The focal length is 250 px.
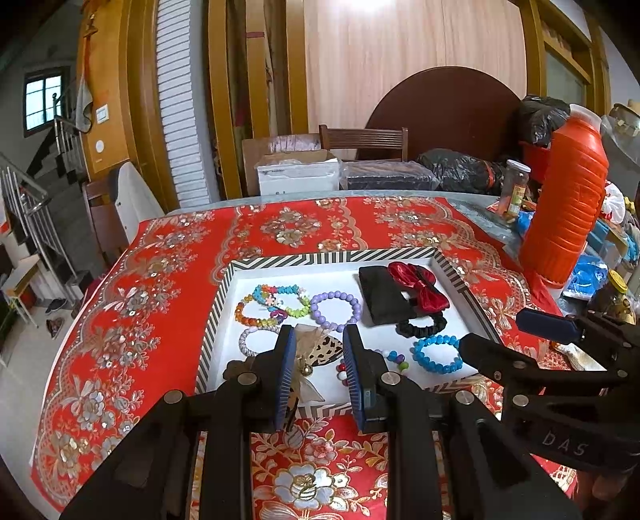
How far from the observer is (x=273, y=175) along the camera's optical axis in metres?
0.71

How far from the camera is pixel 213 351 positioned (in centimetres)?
25.0

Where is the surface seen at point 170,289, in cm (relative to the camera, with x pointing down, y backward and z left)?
(3.6, -36.1, 25.4)

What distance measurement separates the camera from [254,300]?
33.5 cm

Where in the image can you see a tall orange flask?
(568, 200)

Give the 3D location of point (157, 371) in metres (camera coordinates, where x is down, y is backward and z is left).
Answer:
(0.128, -0.239, 0.203)

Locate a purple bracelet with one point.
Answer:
(335,311)

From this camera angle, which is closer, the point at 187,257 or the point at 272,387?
the point at 272,387

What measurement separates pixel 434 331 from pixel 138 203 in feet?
3.91

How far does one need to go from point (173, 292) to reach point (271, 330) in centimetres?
19.8

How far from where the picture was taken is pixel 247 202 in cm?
66.5

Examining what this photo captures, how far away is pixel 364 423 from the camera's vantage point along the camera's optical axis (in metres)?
0.06

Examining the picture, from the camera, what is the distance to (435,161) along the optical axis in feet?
2.60

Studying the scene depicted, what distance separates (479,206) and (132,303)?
2.967 feet

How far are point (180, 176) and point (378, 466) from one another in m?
1.31

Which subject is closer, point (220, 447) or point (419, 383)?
point (220, 447)

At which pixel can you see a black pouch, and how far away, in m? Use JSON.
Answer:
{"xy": [380, 294], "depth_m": 0.301}

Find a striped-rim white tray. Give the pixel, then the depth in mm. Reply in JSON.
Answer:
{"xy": [336, 256], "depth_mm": 365}

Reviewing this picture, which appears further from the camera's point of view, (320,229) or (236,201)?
(236,201)

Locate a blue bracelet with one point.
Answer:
(437, 353)

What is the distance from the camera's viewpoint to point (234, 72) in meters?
0.89

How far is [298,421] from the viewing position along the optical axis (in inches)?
8.01

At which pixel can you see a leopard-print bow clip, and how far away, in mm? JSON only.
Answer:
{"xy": [316, 352], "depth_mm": 259}
